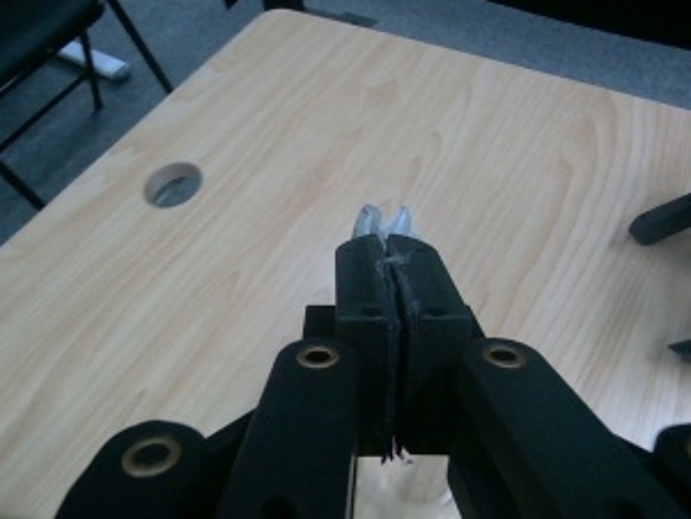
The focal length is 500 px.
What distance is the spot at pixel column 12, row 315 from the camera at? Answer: 0.349 m
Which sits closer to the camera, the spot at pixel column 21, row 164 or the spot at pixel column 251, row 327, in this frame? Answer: The spot at pixel column 251, row 327
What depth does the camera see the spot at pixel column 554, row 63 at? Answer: 1.408 m
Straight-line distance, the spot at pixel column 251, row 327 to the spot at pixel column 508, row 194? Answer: 0.207 m
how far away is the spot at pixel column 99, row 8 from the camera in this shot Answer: 1.005 m
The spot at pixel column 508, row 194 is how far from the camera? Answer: 0.366 m
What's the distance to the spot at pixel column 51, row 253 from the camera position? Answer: 0.377 m
